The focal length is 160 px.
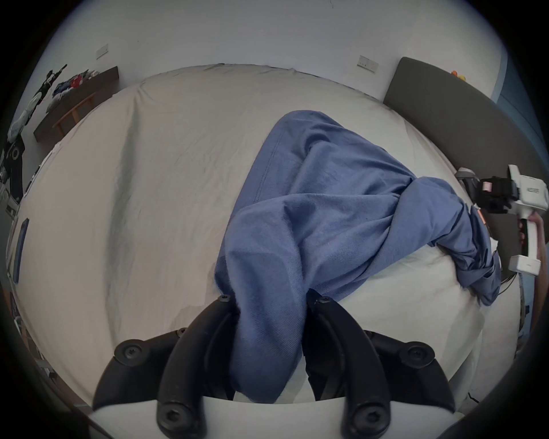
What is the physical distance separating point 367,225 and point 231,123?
0.25m

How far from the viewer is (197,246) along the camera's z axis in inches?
4.50

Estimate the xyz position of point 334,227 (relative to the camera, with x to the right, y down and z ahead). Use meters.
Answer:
(0.062, 0.007, 0.161)

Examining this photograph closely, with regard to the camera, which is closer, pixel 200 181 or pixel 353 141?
pixel 200 181

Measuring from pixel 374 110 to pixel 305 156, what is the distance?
613mm

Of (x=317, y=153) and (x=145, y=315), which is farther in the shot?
(x=317, y=153)

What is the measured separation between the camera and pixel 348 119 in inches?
13.21

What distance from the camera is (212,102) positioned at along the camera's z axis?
10.95 inches

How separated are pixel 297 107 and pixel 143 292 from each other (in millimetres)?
416

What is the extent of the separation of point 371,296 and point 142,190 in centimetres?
24.3

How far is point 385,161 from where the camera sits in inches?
10.10

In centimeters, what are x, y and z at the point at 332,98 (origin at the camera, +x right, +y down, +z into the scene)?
(20.2, -43.1, 44.6)

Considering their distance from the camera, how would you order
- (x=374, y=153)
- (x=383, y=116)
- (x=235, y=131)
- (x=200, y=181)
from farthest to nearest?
(x=383, y=116), (x=374, y=153), (x=235, y=131), (x=200, y=181)

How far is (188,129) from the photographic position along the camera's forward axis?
20.3cm

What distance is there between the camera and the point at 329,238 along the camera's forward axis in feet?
0.50

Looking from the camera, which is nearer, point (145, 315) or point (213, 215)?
point (145, 315)

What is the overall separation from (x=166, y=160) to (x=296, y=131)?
20.8 cm

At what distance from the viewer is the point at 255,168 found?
0.573 ft

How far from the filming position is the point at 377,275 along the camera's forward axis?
5.69 inches

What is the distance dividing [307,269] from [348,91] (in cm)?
105.5

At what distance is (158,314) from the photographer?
8.2 centimetres

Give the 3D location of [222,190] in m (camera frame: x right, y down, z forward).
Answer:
(-0.049, -0.028, 0.148)

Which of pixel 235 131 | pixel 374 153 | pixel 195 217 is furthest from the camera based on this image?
pixel 374 153
